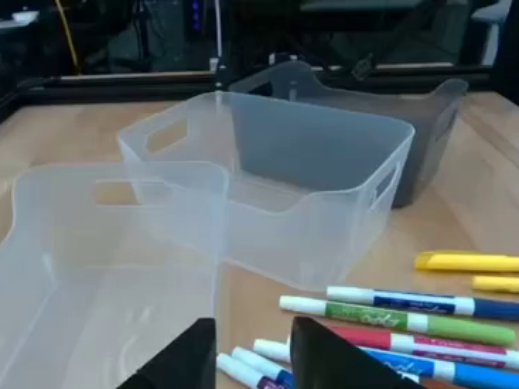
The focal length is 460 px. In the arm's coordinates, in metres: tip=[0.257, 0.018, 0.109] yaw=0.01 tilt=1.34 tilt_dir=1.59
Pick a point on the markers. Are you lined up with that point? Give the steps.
Markers: at (422, 333)
Spot straight below the gripper: below the picture
Gap right in the picture: about 0.112 m
Gap up in the picture: about 0.129 m
Picture right, in the arm's axes = (cos(yaw), sin(yaw)) = (cos(0.01), sin(0.01)) = (1.000, 0.010)
Picture up, in the arm's axes = (-sin(yaw), cos(yaw)) = (-0.010, 1.000)
Move = gap right * picture right + gap up * picture up = 0.112 * (1.000, 0.010) + 0.129 * (-0.010, 1.000) = (0.111, 0.130) m
New position = tip + move = (0.257, 0.018) + (0.111, 0.130) = (0.368, 0.148) m
Length of the move = sqrt(0.111^2 + 0.130^2) = 0.171 m
Lined up (within 0.02 m)? 0.171 >= 0.02, so no
